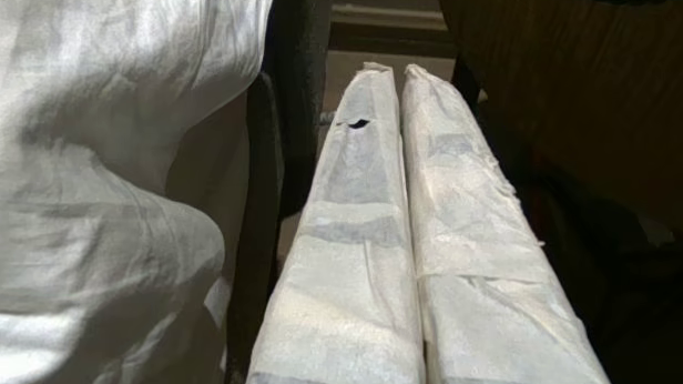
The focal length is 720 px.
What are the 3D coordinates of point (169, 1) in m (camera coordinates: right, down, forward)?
(-0.065, -0.072, 0.267)

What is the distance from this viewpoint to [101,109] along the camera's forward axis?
236mm

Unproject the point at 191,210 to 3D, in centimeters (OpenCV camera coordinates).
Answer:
(-6.2, 0.7, 30.3)

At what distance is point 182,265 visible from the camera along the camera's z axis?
282mm

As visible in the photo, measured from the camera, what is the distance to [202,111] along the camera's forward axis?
0.303 m

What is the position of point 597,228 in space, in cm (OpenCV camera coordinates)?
(29.6, 4.0, 85.1)

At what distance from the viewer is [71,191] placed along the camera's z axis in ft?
0.727

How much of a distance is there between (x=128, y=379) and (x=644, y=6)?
0.809 ft

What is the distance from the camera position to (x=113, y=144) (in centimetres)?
25.4

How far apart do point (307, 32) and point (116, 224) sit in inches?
16.58

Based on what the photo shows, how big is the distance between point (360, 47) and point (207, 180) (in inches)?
22.59

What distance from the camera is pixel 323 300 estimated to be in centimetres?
8.6

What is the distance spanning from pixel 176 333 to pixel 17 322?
8.4 centimetres

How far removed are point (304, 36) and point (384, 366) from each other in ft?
1.855

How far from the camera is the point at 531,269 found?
0.090m

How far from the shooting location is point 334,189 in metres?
0.103

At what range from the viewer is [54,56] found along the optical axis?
8.57 inches

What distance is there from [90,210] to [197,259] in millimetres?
74
